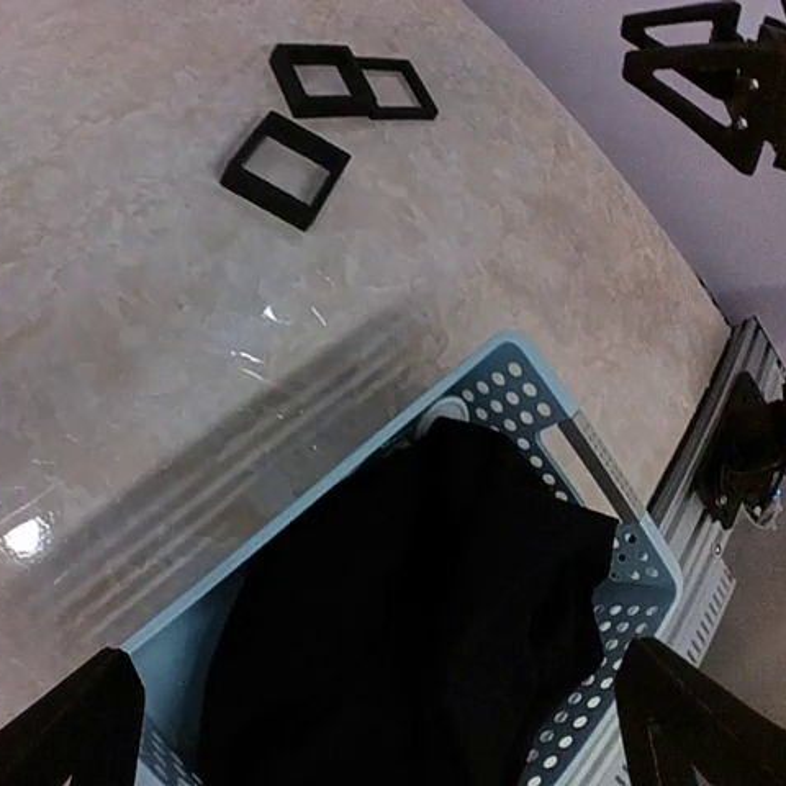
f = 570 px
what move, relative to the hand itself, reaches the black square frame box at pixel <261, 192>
Estimate: 2.8 inches left, 2.1 inches up and 12.6 inches forward.
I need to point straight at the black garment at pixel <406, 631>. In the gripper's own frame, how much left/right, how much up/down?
To line the gripper up with the black garment at pixel <406, 631> in its own frame, it should move 0.7 inches right and 4.8 inches down.
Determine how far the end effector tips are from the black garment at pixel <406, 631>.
Roughly 6.7 inches.
